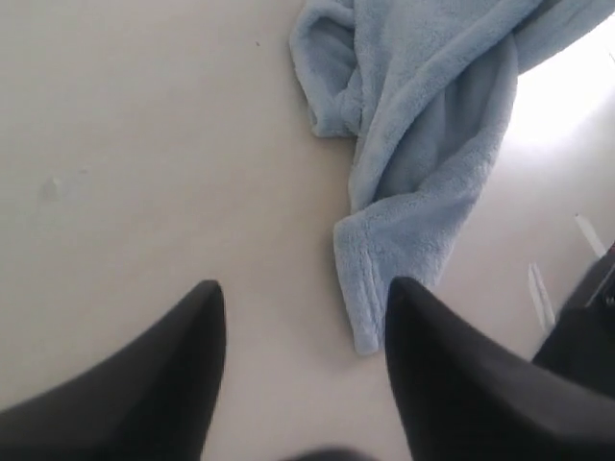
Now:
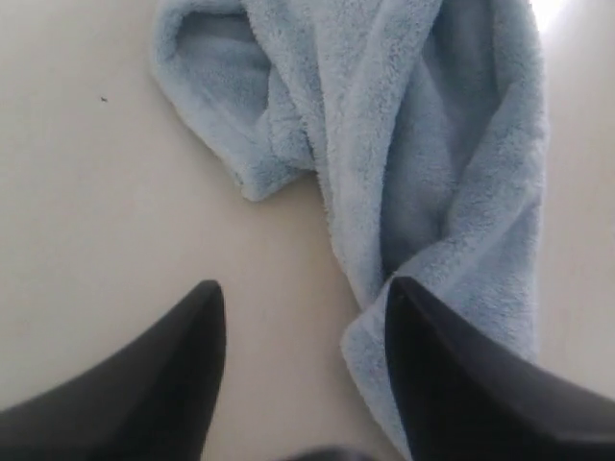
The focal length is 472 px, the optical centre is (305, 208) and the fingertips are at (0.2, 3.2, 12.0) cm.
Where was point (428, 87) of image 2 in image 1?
[440, 111]
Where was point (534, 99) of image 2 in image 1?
[493, 139]
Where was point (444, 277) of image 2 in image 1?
[405, 209]
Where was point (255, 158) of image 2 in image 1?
[328, 114]
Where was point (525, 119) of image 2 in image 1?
[483, 147]
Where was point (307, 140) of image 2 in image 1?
[360, 115]
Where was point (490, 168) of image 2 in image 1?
[454, 166]
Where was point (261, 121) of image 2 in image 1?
[339, 95]
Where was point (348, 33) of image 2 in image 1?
[409, 63]
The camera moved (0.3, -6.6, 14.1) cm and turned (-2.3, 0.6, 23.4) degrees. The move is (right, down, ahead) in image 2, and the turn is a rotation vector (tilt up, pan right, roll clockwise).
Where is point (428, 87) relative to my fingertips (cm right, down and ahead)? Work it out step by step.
Same point in image 1: (440, 111)
Lens distortion: small
Corrected for the turn = (440, 111) rotated by (2.3, -0.6, -23.4) degrees = (382, 47)
Shift in x = 382 - 428 = -46 px
Pixels from centre = 382 - 305 = 77 px
Depth = (focal length * move right - pixels from centre * move ahead) / shift = (472 * 0.3 - 77 * 14.1) / (-46) = (141.6 - 1085.7) / (-46) = -944.1 / (-46) = 20.5 cm
Right of the camera = (x - centre x) * depth / focal length = (428 - 305) * 20.5 / 472 = 5.3 cm
Down from the camera = (y - centre y) * depth / focal length = (87 - 208) * 20.5 / 472 = -5.3 cm
Offset = (right, down, depth) - fingertips = (5.3, -5.3, 20.5) - (0.2, 3.2, 12.0) = (5.1, -8.5, 8.5) cm
Is that point where the fingertips would close? no
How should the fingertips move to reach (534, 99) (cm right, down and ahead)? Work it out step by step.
Same point in image 1: (493, 139)
Lens distortion: small
Corrected for the turn = (493, 139) rotated by (2.3, -0.6, -23.4) degrees = (442, 52)
Shift in x = 442 - 534 = -92 px
Pixels from centre = 442 - 305 = 137 px
Depth = (focal length * move right - pixels from centre * move ahead) / shift = (472 * 0.3 - 137 * 14.1) / (-92) = (141.6 - 1931.7) / (-92) = -1790.1 / (-92) = 19.5 cm
Right of the camera = (x - centre x) * depth / focal length = (534 - 305) * 19.5 / 472 = 9.5 cm
Down from the camera = (y - centre y) * depth / focal length = (99 - 208) * 19.5 / 472 = -4.5 cm
Offset = (right, down, depth) - fingertips = (9.5, -4.5, 19.5) - (0.2, 3.2, 12.0) = (9.3, -7.7, 7.5) cm
Is that point where the fingertips would close? no
